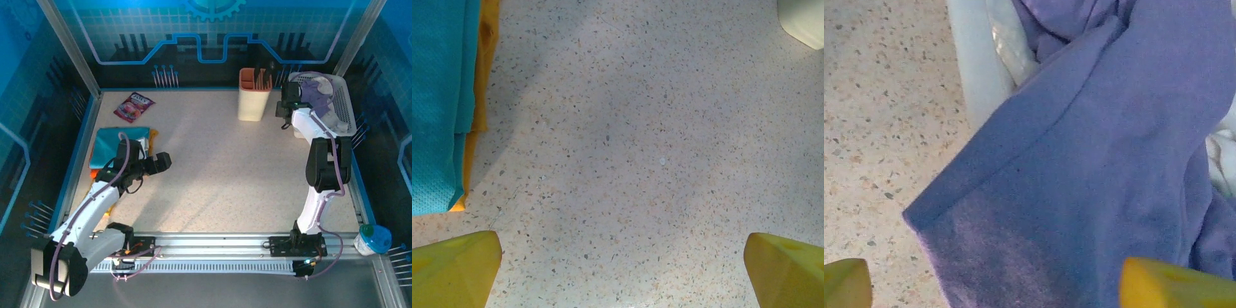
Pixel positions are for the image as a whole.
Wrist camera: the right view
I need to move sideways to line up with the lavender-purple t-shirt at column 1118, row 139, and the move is five centimetres right.
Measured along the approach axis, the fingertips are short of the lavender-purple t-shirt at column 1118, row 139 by eight centimetres.
